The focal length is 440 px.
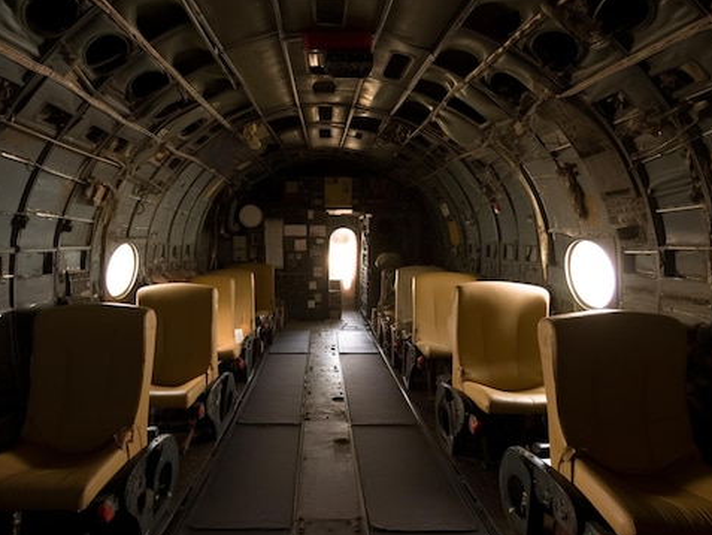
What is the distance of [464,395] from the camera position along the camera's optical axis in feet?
15.1

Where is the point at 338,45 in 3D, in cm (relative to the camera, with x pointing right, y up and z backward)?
(-18, 204, -408)

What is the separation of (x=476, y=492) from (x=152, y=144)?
5224 millimetres

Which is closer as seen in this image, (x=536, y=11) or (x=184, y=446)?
(x=536, y=11)

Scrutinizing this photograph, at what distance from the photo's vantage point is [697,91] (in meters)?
3.30

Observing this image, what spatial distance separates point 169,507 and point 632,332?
383cm

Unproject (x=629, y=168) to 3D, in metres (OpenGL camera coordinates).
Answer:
(2.44, 0.90, -4.23)

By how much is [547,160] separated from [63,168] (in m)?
5.26

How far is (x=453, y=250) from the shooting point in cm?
1075

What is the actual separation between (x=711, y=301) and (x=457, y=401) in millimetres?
2256

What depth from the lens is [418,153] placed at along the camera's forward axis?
8.59 meters

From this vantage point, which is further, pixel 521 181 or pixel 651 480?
pixel 521 181

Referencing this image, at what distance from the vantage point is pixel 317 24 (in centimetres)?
397

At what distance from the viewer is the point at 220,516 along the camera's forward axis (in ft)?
11.6

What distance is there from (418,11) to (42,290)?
14.5ft

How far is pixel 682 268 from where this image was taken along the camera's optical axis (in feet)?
13.2

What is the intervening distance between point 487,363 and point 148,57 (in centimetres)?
439

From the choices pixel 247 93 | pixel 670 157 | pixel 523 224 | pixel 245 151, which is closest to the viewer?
pixel 670 157

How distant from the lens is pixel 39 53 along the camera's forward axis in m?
2.97

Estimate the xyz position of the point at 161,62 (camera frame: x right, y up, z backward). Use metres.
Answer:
(-1.71, 1.81, -3.76)

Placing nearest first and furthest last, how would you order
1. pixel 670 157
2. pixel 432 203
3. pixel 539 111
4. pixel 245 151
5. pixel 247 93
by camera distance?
1. pixel 670 157
2. pixel 539 111
3. pixel 247 93
4. pixel 245 151
5. pixel 432 203

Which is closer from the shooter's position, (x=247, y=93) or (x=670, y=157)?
(x=670, y=157)

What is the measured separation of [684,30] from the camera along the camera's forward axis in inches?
112
